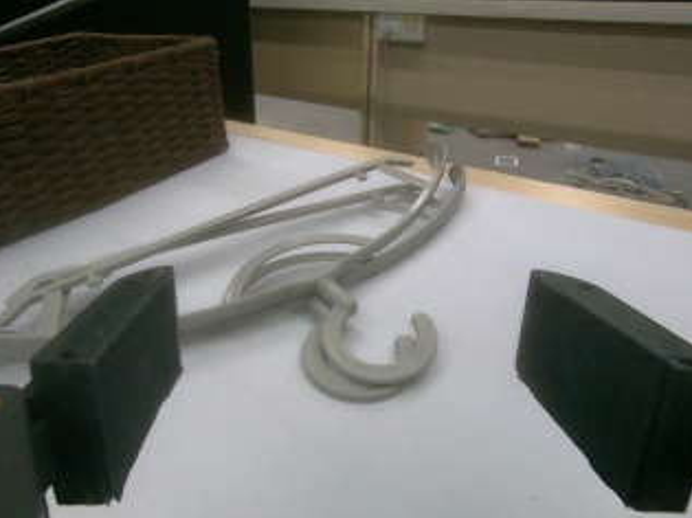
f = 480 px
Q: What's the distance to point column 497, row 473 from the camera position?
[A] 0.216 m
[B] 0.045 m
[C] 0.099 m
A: A
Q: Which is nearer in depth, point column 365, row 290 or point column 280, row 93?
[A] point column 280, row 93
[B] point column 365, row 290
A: B
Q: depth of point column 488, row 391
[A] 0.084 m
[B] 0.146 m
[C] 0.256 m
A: C
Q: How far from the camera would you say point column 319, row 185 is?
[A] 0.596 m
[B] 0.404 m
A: B
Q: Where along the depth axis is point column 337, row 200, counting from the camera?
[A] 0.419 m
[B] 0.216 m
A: A
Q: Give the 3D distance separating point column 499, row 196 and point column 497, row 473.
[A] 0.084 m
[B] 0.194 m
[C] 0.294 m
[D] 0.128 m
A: C
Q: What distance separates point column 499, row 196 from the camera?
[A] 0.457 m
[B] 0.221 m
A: A
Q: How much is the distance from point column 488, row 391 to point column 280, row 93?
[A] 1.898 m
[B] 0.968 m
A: A
